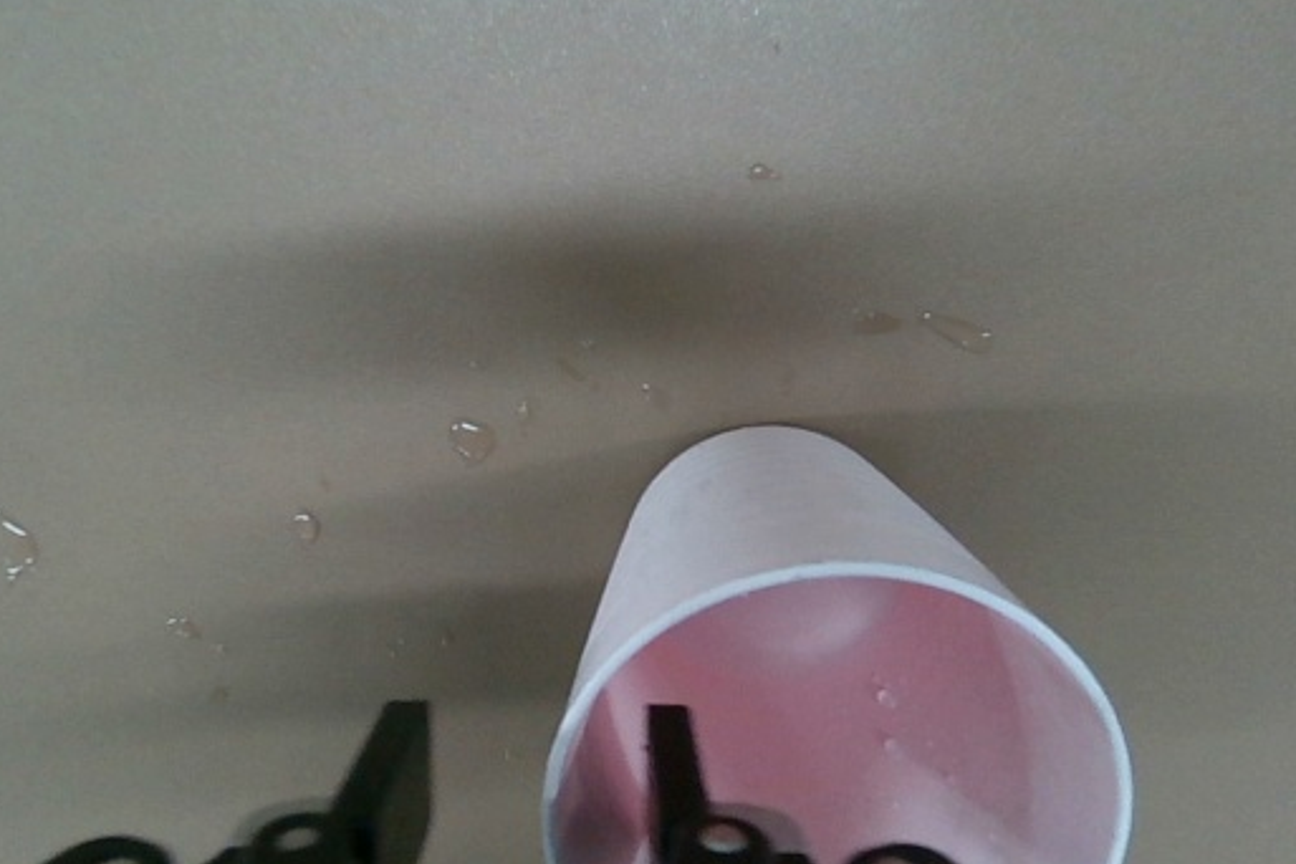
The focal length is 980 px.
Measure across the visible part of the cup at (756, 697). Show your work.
Real size: about 6.7 cm
Edge pixels: (567, 712), (1089, 673)
Size in pixels = sqrt((1089 - 567)^2 + (712 - 673)^2) = 523 px
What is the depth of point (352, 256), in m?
0.192
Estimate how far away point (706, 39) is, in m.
0.178
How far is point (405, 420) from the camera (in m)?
0.201
